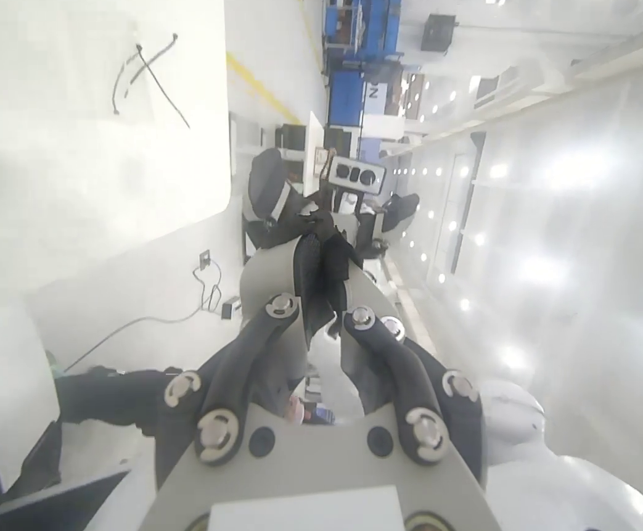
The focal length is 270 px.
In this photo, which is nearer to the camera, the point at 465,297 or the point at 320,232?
the point at 320,232

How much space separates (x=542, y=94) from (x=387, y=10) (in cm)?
293.2

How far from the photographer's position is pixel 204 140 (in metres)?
0.484

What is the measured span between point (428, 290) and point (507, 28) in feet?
16.946

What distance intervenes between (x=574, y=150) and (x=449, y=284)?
10.354 feet

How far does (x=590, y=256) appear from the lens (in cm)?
353.2

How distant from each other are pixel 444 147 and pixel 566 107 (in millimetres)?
2589

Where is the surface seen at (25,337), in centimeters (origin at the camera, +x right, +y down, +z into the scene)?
(-57.1, 13.4, 55.9)

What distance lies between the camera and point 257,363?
8.1cm

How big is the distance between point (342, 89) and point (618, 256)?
16.707 feet

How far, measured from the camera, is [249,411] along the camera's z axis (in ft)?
0.228

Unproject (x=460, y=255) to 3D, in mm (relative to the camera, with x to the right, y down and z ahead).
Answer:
(2981, -255, 5769)

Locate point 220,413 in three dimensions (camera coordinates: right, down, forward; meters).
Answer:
(-0.023, 0.033, 0.065)

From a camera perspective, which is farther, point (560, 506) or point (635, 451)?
point (635, 451)

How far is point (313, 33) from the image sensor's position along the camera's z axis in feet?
12.860

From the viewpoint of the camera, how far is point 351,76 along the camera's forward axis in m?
5.147

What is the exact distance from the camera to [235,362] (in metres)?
0.078

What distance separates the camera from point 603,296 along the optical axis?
3393 mm

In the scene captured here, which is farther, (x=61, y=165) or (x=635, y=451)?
(x=635, y=451)

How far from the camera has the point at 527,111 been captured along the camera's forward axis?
4383mm

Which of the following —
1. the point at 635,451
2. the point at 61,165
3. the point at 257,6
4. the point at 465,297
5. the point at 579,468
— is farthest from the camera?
the point at 465,297

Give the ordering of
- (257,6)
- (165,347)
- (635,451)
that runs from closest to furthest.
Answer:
(165,347), (257,6), (635,451)

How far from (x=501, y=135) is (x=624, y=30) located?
198.1 cm
